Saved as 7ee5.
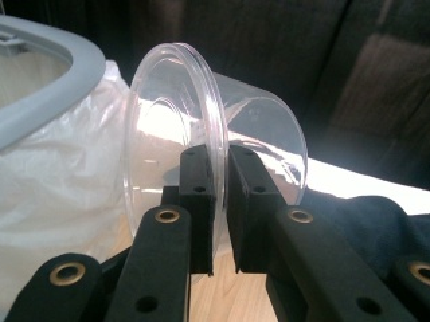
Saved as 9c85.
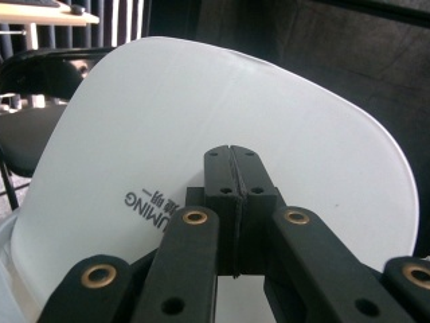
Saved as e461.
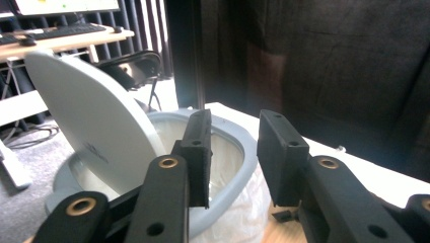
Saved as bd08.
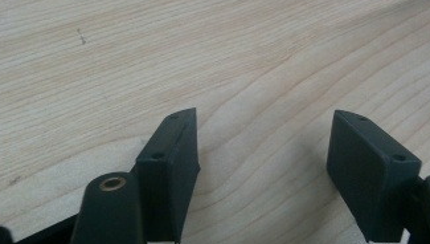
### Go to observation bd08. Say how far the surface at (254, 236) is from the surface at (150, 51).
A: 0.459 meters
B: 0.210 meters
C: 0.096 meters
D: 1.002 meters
C

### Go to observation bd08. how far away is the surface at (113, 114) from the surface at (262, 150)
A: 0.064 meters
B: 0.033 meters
A

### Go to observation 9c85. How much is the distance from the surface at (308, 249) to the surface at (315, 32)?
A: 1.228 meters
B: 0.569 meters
A

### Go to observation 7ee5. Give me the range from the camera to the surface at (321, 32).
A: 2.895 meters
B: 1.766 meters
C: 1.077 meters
C

